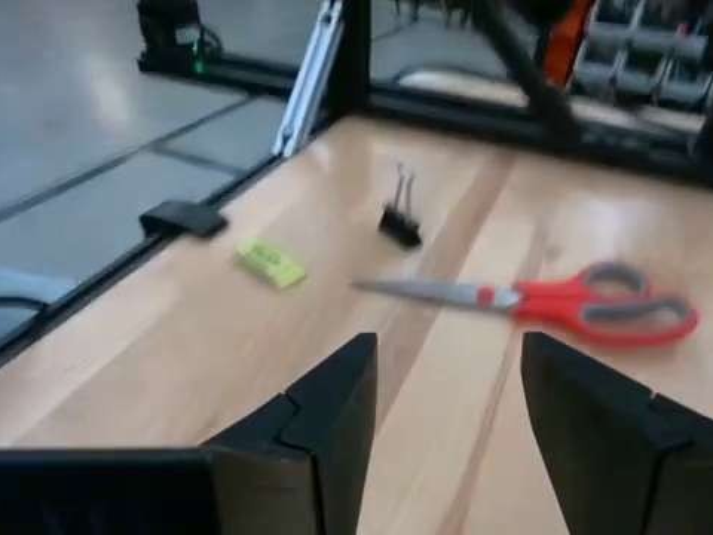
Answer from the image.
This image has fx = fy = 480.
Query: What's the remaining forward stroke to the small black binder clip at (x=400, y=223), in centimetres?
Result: 22.3
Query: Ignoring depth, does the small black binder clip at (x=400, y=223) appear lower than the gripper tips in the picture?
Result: no
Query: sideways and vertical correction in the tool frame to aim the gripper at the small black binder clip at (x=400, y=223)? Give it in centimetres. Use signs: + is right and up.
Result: (-1.2, -3.1)
